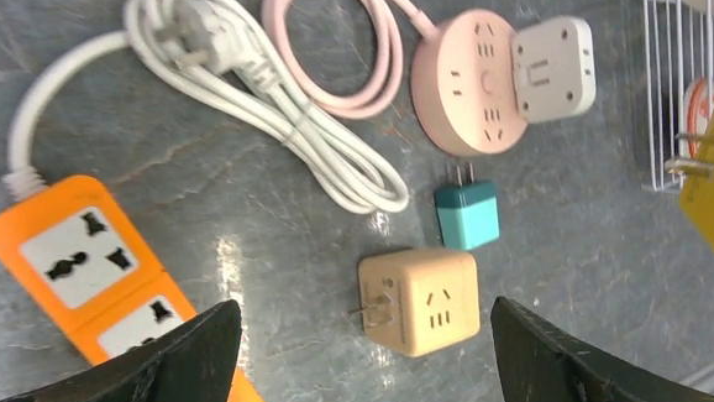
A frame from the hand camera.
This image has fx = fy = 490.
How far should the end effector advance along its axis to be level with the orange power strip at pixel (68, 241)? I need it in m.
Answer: 0.051 meters.
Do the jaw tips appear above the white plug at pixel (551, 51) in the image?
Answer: No.
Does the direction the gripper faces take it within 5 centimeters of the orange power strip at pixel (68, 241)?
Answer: No.
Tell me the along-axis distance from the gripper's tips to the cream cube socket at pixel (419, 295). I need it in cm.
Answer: 7.7 centimeters.
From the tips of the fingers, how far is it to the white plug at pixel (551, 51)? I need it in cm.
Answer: 26.1 centimeters.
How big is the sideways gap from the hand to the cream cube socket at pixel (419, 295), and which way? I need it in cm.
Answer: 3.0 centimeters right.
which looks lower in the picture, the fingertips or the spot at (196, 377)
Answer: The spot at (196, 377).
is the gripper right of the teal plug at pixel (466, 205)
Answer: No.
